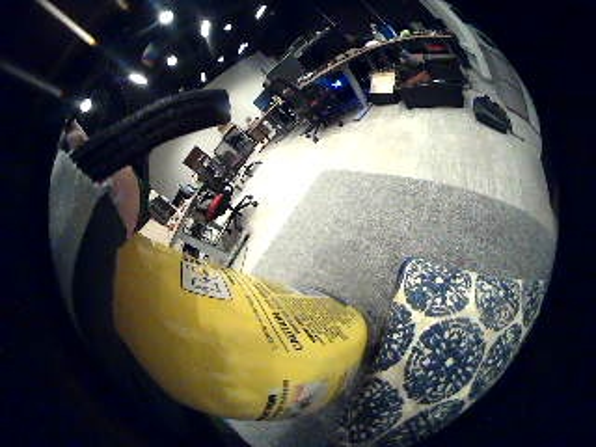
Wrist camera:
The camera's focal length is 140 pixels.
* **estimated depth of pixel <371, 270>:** 4 in
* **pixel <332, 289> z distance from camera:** 4 in
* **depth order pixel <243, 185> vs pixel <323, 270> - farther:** Pixel <243, 185>
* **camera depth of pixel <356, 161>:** 41 in
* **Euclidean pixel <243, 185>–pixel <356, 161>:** 111 in
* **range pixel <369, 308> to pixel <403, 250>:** 2 in
